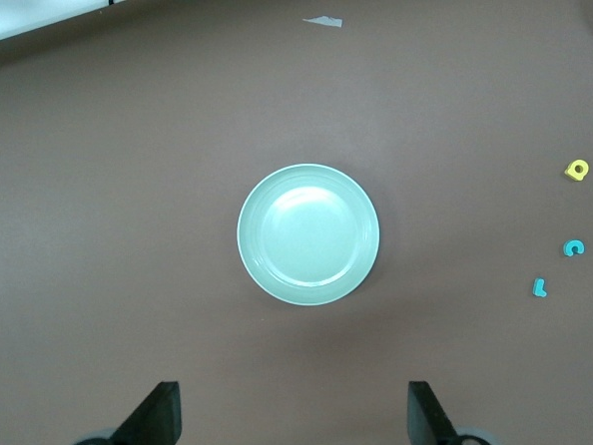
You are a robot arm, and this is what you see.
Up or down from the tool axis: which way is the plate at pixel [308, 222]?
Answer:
In the gripper's own frame, the vertical direction toward the plate at pixel [308, 222] is up.
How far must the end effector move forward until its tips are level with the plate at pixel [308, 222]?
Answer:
The gripper's remaining advance to be level with the plate at pixel [308, 222] is 39.6 cm.
